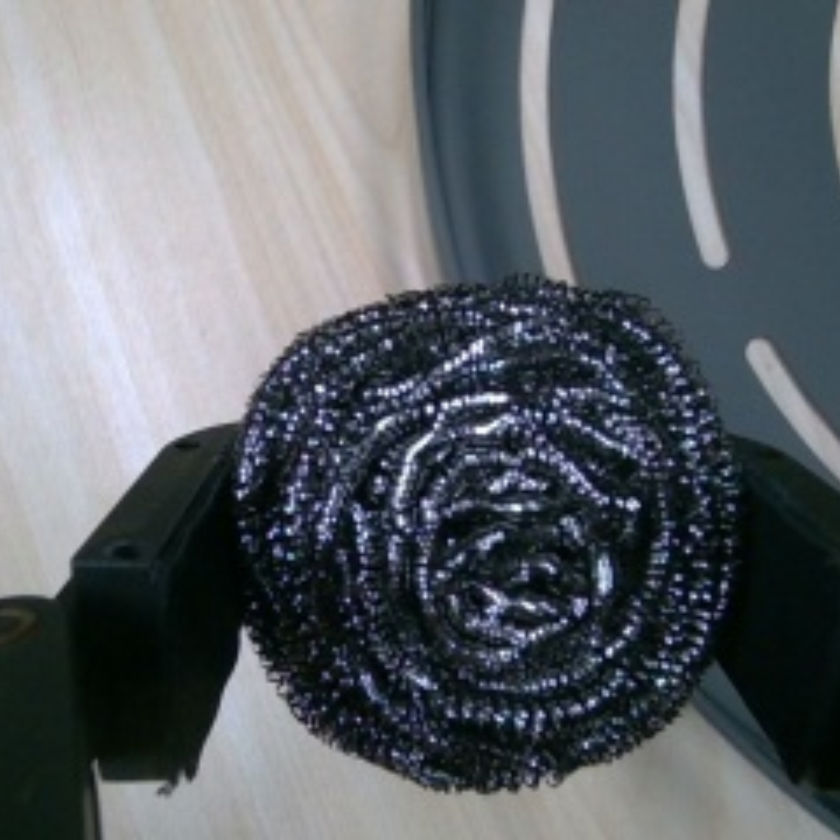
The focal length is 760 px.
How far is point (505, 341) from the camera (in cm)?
6.7
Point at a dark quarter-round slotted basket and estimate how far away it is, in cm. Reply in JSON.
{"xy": [831, 169], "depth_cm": 19.7}
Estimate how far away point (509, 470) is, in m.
0.065
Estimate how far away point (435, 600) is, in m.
0.066
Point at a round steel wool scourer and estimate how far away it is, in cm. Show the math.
Location: (488, 488)
Edge pixels: (465, 287), (518, 784)
Size in the image = √((518 - 465)² + (784 - 287)²) = 500 px
Actual size ≈ 4.7 cm
Distance = focal length × actual size / size in the image = 760 × 4.7 / 500 = 7.1 cm
